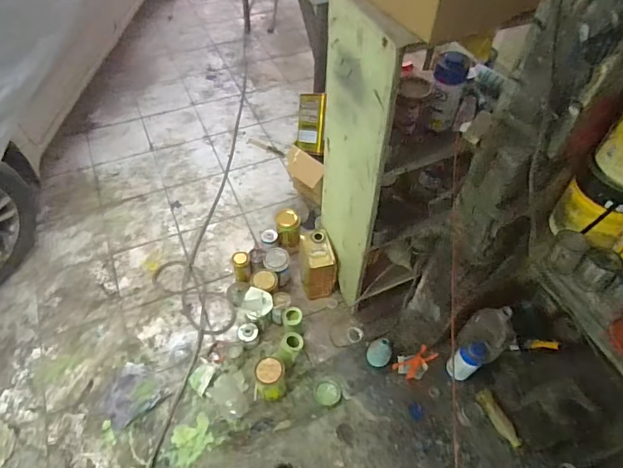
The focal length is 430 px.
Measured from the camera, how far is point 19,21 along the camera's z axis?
5.158 feet

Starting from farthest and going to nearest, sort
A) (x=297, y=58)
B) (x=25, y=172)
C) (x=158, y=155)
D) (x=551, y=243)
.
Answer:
(x=297, y=58)
(x=158, y=155)
(x=25, y=172)
(x=551, y=243)

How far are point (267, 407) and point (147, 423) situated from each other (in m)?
0.399

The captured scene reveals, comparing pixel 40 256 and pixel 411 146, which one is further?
pixel 40 256

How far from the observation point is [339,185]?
1.372m

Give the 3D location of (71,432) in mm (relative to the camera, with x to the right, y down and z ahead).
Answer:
(-789, 649, 1405)

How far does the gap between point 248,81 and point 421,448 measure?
7.034ft

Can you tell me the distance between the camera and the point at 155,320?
5.435 ft

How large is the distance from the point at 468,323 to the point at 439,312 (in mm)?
101

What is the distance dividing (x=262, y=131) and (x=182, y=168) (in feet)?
1.585

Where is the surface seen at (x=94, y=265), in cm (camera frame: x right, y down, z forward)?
(-90.7, 13.2, 179.6)

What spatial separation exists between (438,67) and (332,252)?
0.739 meters

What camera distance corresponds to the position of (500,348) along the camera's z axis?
4.518 feet

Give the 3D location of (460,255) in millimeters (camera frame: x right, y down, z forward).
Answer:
(417, 61, 1226)

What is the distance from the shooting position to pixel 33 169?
1.781 meters

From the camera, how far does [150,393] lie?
1480 millimetres

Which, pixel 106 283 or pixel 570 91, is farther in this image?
pixel 106 283

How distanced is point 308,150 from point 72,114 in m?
1.288

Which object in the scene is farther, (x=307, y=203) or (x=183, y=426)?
(x=307, y=203)

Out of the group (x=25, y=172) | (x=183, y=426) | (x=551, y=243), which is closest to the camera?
(x=551, y=243)

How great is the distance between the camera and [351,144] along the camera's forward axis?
1185mm

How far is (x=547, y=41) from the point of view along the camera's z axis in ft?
2.604

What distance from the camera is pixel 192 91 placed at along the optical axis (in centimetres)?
253.7
